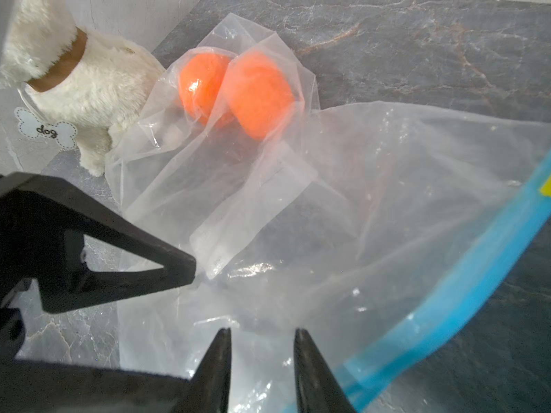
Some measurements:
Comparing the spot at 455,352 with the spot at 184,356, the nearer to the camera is the spot at 455,352.
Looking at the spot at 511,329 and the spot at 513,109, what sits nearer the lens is the spot at 511,329.
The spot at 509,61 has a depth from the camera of 20.2 cm.
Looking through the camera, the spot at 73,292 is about 11.1 cm away.
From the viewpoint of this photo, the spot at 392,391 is 14.4 cm away.
